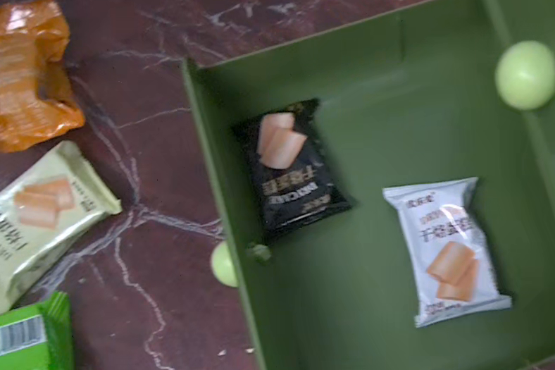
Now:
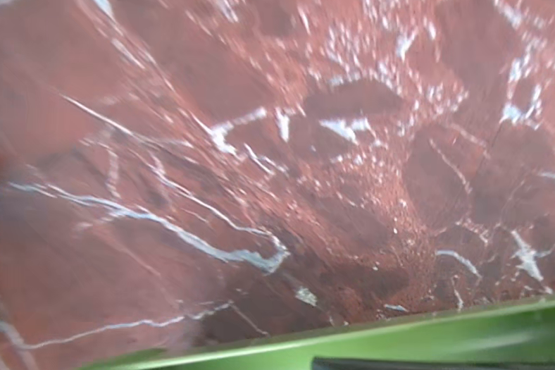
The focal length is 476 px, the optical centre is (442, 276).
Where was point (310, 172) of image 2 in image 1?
[264, 29]
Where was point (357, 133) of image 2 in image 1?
[288, 9]
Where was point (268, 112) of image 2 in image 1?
[240, 6]
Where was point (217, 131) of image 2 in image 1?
[214, 17]
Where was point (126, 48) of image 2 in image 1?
out of view
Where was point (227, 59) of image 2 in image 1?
out of view
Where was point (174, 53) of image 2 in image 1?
out of view
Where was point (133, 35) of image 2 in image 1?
out of view
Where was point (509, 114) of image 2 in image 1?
out of view
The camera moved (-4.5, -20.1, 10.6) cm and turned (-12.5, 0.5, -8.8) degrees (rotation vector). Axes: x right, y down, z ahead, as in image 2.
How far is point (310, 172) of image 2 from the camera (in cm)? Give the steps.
In image 1: (264, 29)
Lens distortion: small, but non-square pixels can throw off triangulation
Depth by eye ≈ 16.9 cm
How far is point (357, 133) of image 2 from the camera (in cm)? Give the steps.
In image 1: (288, 9)
Lens distortion: small, but non-square pixels can throw off triangulation
Depth by eye ≈ 17.1 cm
